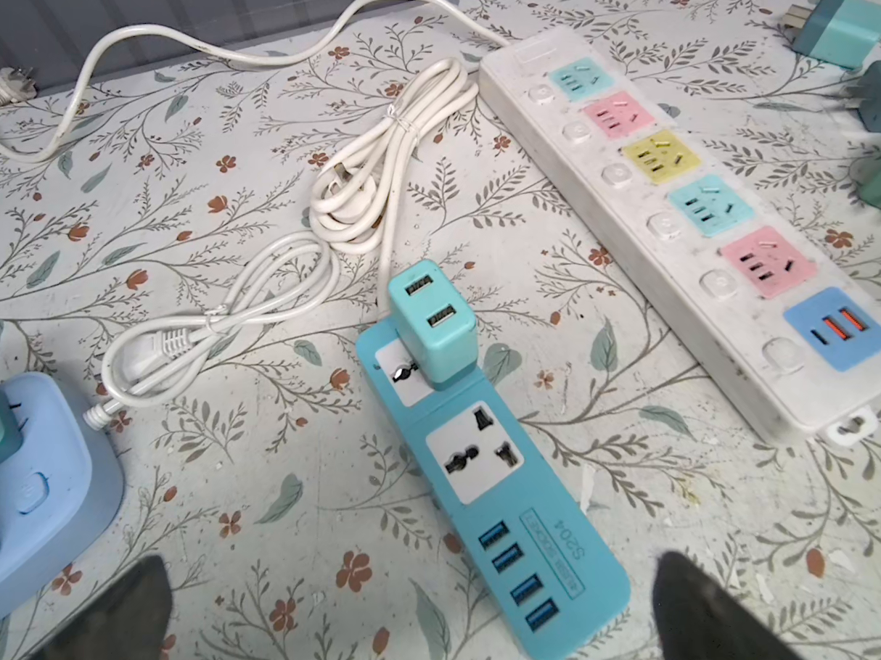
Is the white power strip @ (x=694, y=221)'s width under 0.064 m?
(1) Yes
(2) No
2
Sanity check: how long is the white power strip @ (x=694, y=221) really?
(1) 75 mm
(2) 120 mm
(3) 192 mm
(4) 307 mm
4
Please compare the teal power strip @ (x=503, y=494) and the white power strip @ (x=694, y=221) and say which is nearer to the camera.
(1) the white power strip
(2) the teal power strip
2
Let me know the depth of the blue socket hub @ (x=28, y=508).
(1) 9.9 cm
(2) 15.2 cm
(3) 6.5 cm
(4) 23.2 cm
4
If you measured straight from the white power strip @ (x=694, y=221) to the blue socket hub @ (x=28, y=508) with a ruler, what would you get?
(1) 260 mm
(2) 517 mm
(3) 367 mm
3
